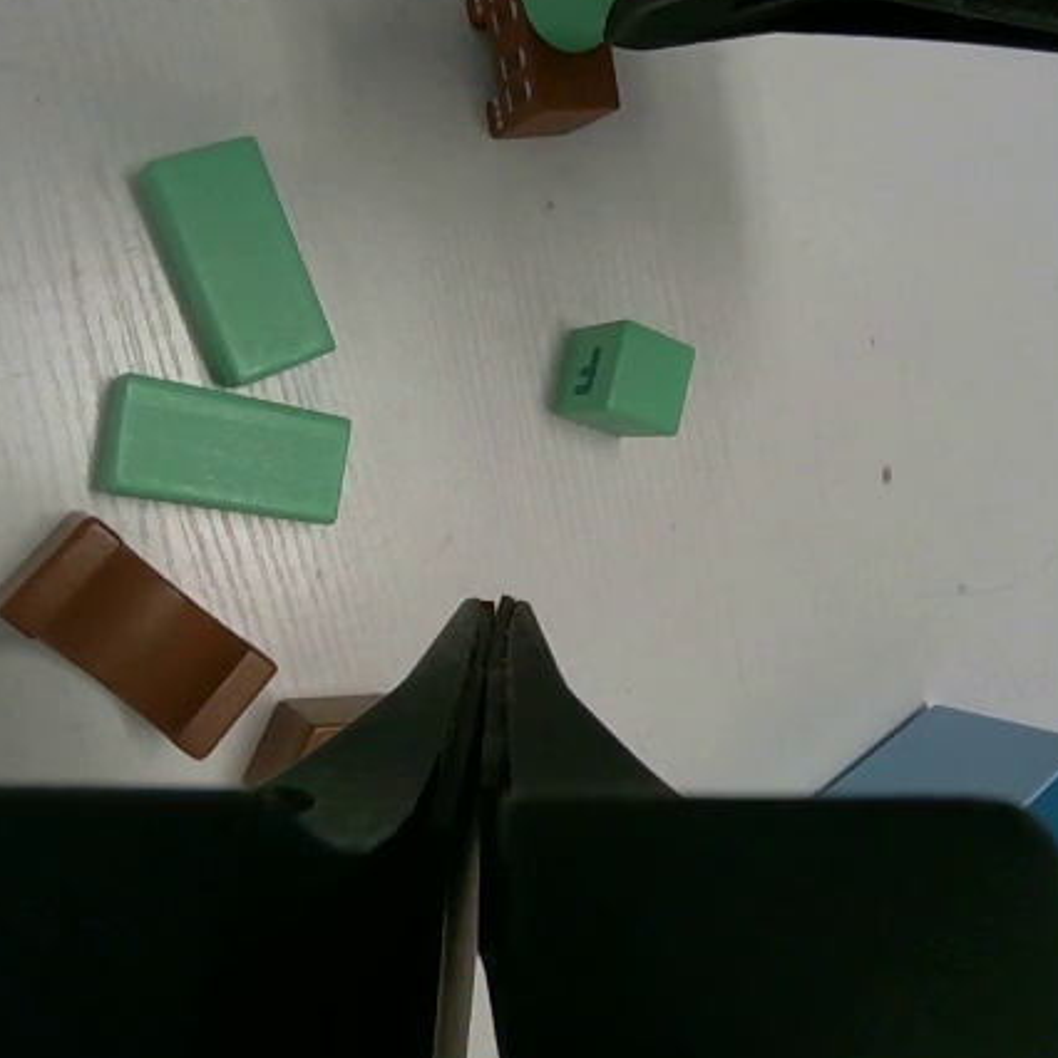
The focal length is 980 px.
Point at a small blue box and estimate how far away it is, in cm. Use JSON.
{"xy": [947, 753], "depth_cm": 38.7}
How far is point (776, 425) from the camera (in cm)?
37.0
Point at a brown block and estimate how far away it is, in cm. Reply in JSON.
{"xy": [85, 597], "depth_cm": 22.8}
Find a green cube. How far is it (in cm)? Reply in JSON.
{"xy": [627, 373], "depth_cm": 29.7}
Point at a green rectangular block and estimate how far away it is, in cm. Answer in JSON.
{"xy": [214, 207], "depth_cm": 24.6}
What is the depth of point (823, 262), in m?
0.378
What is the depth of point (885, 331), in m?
0.399
